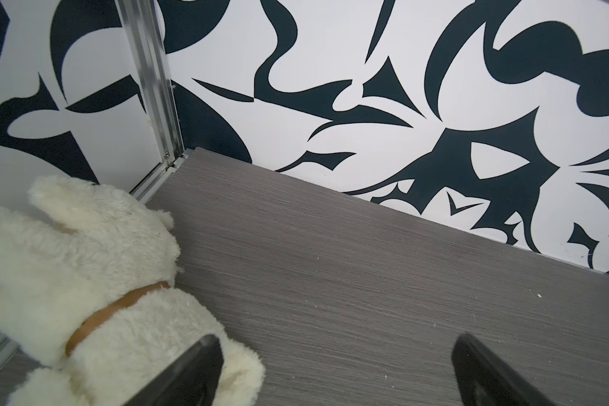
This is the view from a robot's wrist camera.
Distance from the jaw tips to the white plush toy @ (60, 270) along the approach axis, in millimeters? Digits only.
90
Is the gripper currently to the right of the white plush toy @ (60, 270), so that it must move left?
yes
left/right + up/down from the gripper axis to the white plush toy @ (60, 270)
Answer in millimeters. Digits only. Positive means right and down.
[-215, 38]
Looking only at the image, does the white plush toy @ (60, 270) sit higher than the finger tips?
yes
